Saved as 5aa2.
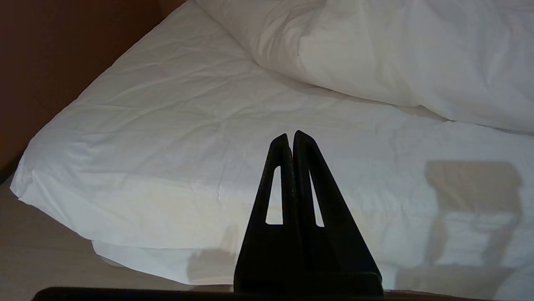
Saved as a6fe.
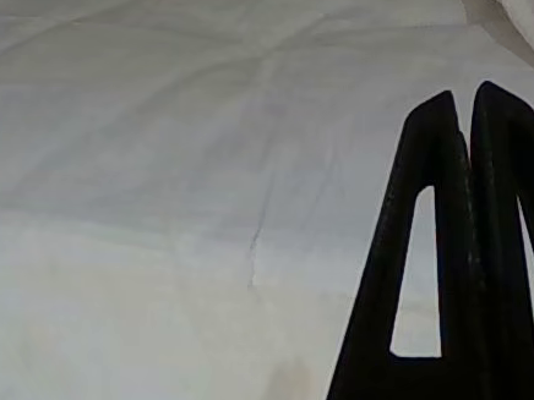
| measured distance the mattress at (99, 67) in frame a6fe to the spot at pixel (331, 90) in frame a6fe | 6 in |
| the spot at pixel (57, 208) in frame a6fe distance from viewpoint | 19 in |
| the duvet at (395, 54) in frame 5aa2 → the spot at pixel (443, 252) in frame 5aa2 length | 14 in |
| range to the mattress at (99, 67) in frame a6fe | 21 in |
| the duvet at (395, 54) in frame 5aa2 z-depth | 19 in |
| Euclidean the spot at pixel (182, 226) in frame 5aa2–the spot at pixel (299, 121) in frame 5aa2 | 12 in |
